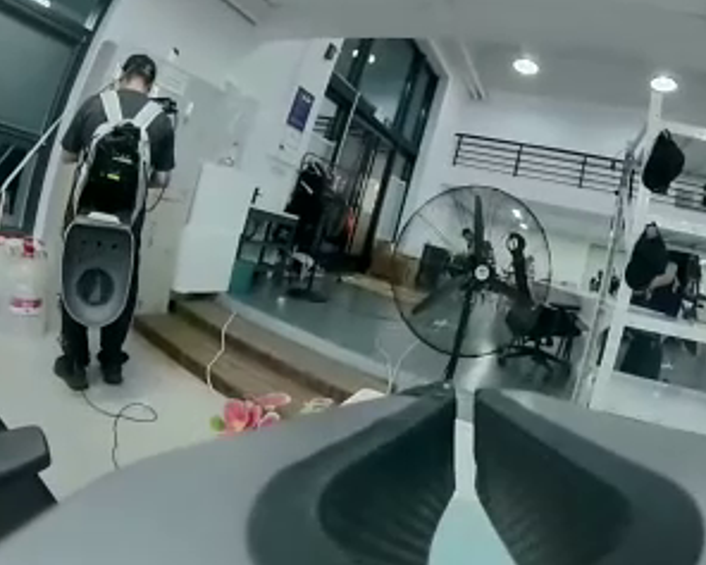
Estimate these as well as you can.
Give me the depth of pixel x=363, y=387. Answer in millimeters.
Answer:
Somewhere near 2191 mm.
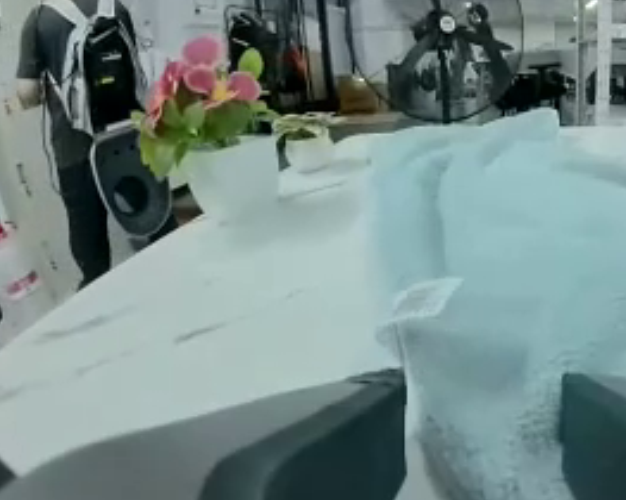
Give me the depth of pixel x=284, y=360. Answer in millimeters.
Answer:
Somewhere near 164 mm.
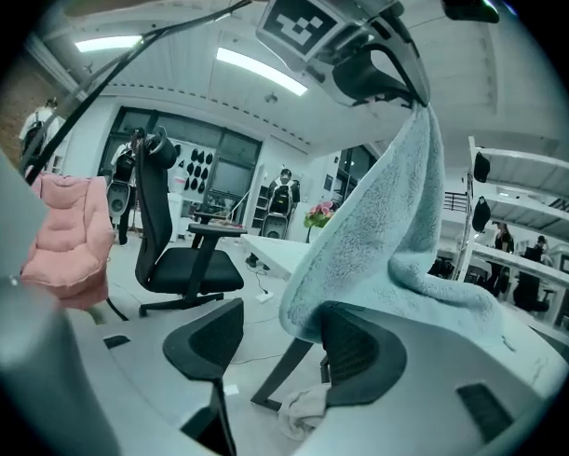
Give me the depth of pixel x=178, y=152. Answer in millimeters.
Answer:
Somewhere near 2369 mm.
